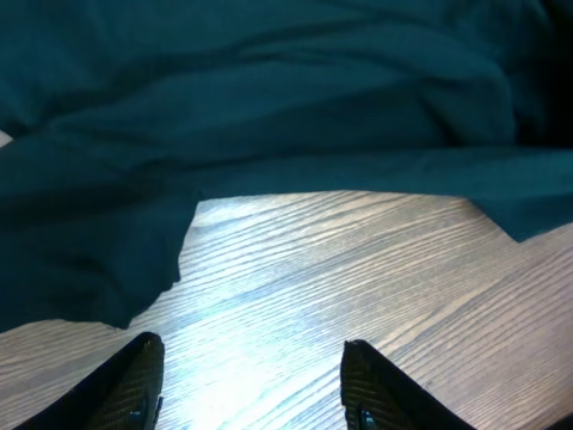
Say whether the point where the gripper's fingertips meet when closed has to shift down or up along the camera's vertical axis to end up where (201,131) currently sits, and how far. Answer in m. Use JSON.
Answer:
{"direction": "up", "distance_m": 0.094}

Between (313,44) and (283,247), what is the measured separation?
15.8cm

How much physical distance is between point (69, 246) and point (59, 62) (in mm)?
121

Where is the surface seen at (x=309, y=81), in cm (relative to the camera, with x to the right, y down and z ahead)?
(1.7, -10.1, 29.8)

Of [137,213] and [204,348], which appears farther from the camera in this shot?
[204,348]

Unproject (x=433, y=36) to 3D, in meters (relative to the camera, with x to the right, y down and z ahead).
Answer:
(0.119, -0.145, 0.324)

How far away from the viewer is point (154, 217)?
268 mm

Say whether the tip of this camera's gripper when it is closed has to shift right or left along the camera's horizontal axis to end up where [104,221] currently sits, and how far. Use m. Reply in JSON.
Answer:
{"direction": "left", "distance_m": 0.117}

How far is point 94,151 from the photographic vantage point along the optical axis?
25.3cm

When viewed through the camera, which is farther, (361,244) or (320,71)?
(361,244)

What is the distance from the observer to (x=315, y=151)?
307 millimetres

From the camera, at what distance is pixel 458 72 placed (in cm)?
33.8

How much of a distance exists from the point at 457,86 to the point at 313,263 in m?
0.194

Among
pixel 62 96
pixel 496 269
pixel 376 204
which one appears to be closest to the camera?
pixel 62 96

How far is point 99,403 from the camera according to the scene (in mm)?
58

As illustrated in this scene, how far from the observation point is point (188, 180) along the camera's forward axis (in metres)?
0.275

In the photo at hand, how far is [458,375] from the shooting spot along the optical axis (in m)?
0.406

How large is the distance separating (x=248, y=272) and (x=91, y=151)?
147 mm

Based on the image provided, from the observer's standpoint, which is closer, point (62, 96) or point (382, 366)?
point (382, 366)

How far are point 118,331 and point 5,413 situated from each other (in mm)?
98

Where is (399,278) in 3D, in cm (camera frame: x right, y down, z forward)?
(10.2, 5.8, 36.1)

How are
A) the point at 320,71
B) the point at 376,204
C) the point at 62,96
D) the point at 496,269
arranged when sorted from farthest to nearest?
the point at 496,269 → the point at 376,204 → the point at 320,71 → the point at 62,96

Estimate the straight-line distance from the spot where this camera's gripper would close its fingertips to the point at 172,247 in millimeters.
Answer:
199

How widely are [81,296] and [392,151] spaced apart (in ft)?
0.865

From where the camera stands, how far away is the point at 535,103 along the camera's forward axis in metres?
0.363

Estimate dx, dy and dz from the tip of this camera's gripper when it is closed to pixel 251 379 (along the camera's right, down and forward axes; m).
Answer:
(-0.022, 0.105, 0.231)

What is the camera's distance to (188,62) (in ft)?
0.873
